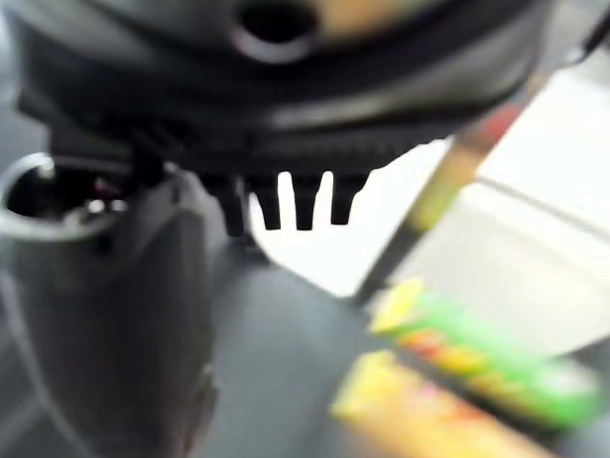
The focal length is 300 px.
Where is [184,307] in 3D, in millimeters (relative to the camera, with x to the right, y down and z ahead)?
(-33, 21, 80)

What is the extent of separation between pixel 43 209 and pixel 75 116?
2.2 cm

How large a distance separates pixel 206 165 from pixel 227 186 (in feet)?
0.111

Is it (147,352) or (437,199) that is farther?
(437,199)

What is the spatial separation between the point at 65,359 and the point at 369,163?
3.30 inches

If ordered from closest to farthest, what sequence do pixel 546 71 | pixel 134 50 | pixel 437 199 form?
pixel 134 50 < pixel 546 71 < pixel 437 199

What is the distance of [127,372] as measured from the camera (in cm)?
7.5

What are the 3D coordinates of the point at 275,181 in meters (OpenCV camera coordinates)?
(-0.011, -0.016, 0.106)

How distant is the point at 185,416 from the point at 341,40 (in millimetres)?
118

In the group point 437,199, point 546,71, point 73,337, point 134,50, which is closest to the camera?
point 134,50

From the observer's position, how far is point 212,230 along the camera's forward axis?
42.3 cm

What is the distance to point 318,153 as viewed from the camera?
65 mm

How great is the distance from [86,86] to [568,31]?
0.340 m

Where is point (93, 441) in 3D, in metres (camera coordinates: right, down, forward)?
(-0.066, 0.066, 0.091)

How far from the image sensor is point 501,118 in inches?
11.56

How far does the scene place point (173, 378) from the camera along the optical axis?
0.088 metres

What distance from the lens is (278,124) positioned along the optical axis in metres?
0.053

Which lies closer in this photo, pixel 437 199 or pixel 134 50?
pixel 134 50

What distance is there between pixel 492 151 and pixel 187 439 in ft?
1.158

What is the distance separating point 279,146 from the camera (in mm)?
61

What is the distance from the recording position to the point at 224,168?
71mm

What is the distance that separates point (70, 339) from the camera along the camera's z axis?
0.065 m

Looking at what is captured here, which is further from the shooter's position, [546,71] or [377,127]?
[546,71]
